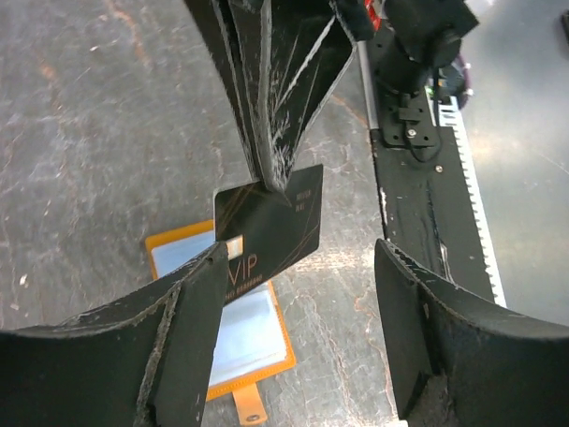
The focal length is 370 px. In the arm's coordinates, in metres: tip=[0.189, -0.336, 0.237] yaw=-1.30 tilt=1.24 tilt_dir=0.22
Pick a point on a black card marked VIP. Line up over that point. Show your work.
Black card marked VIP: pixel (277, 225)
Spot straight below the gripper: (272, 305)
Error right in the image ≈ -0.008 m
Error up in the image ≈ 0.019 m
Image right, in the arm's axes = (cos(yaw), sin(yaw)) = (cos(-1.30), sin(-1.30)) = (0.267, -0.964)
Image up, in the arm's axes = (-sin(yaw), cos(yaw)) = (0.964, 0.267)
Move = error right · image right + error up · image up = -0.008 · (0.267, -0.964) + 0.019 · (0.964, 0.267) = (0.016, 0.013) m
Target = tip + move = (0.189, -0.336) + (0.016, 0.013) = (0.205, -0.323) m
Length of the move = √(0.016² + 0.013²) = 0.021 m
Lined up already (within 0.02 m)? 0.021 ≥ 0.02, so no
